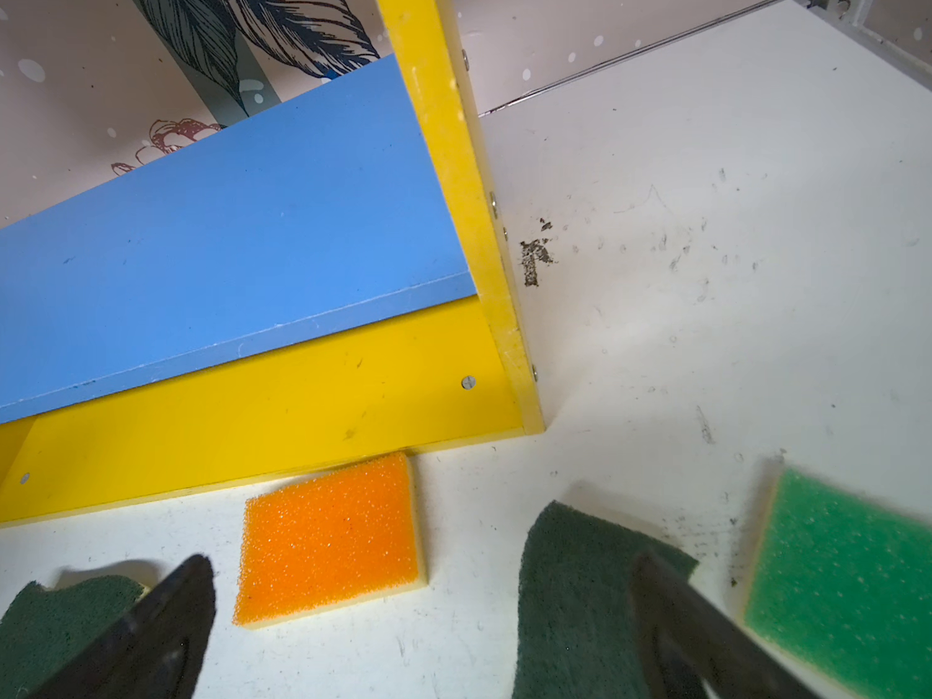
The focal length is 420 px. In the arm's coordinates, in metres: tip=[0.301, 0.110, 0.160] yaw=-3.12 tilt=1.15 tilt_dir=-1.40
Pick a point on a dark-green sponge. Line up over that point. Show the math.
Dark-green sponge: at (570, 600)
Going straight down, the gripper lands at: (515, 633)
Offset right in the image ≈ 0.027 m
Offset up in the image ≈ 0.011 m
Image right, in the arm's axes = (cos(yaw), sin(yaw)) = (cos(-3.12), sin(-3.12)) = (-1.000, -0.022)
Image up, in the arm's axes = (-sin(yaw), cos(yaw)) = (0.022, -1.000)
Move = offset right × image right + offset up × image up = 0.027 × (-1.000, -0.022) + 0.011 × (0.022, -1.000) = (-0.027, -0.012) m
New position = tip + move = (0.301, 0.110) + (-0.027, -0.012) = (0.274, 0.098) m
Length of the move = √((-0.027)² + (-0.012)²) = 0.030 m
Lined up to begin with (within 0.02 m)? 0.030 ≥ 0.02, so no
